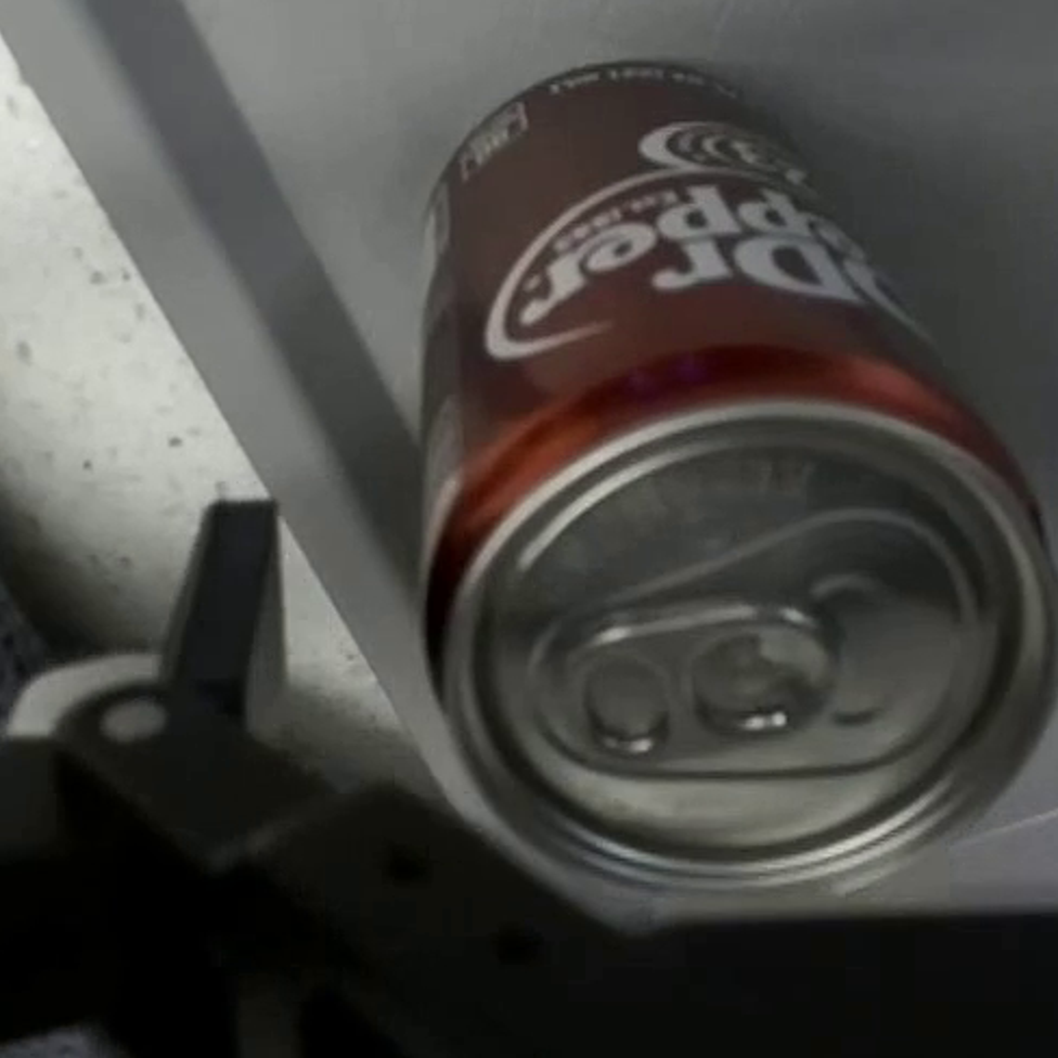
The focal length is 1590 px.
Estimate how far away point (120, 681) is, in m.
0.119
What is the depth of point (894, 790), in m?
0.147
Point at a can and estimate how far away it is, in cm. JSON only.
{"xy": [746, 618], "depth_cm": 14.1}
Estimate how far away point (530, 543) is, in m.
0.138
